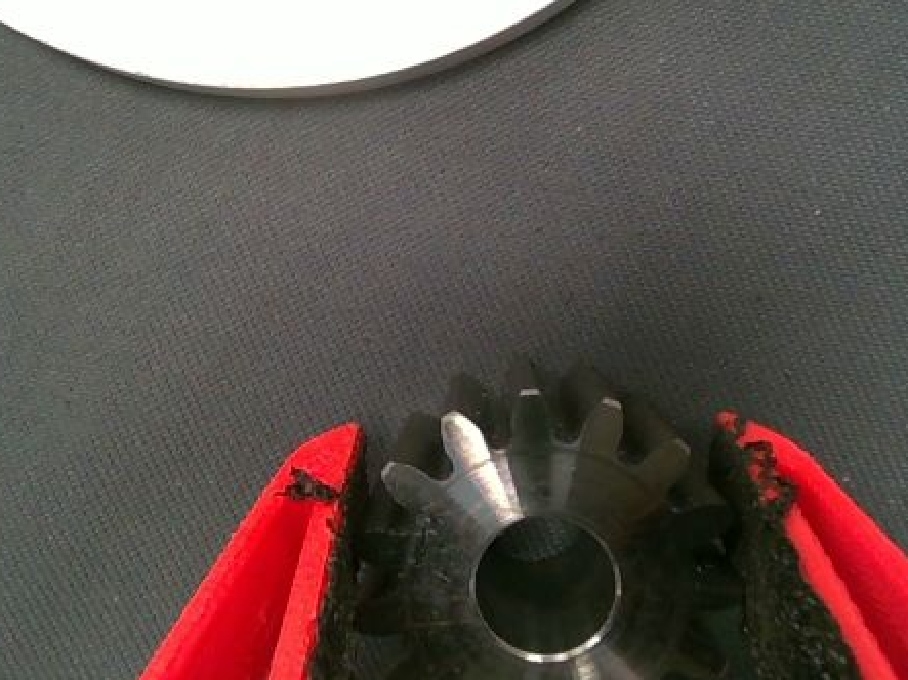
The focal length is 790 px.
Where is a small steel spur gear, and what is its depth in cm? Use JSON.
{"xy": [538, 519], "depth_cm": 8.2}
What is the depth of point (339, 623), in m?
0.072
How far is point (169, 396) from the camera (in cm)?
10.9
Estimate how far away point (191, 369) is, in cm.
10.9
